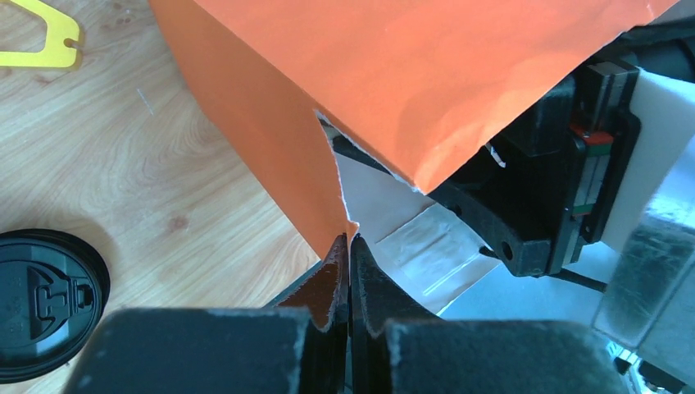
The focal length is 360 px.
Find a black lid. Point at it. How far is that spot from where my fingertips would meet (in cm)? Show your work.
Where the fingertips would meet: at (350, 242), depth: about 14.9 cm
Black lid: at (54, 272), depth: about 23.9 cm
Forward = object depth - fingertip depth = 23.9 - 14.9 = 9.0 cm
Right of the fingertips: about -20.3 cm
Down from the fingertips: about 3.2 cm
Total distance = sqrt(forward^2 + right^2 + down^2) = sqrt(9.0^2 + (-20.3)^2 + 3.2^2) = 22.4 cm
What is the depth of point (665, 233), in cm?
6.1
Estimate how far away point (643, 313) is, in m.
0.072
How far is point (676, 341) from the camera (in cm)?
7.0
